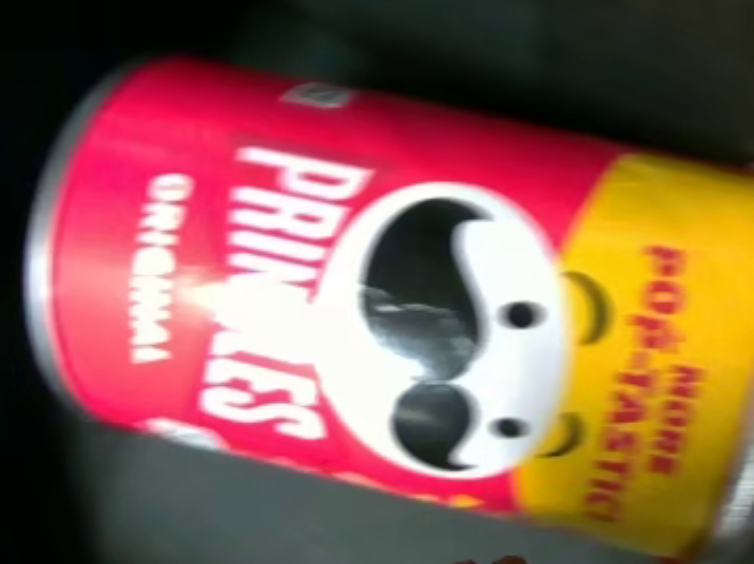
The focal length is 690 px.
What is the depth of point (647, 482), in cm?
8.9
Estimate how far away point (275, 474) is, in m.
0.161
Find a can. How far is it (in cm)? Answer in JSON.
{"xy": [457, 309], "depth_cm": 8.8}
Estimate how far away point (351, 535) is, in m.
0.160
